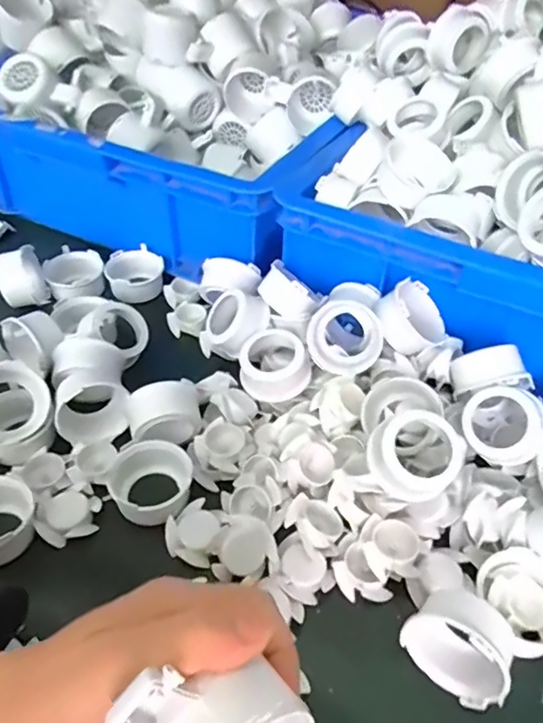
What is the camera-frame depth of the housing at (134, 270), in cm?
53.0
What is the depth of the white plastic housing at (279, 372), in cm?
42.2
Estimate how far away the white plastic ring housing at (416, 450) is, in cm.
33.5
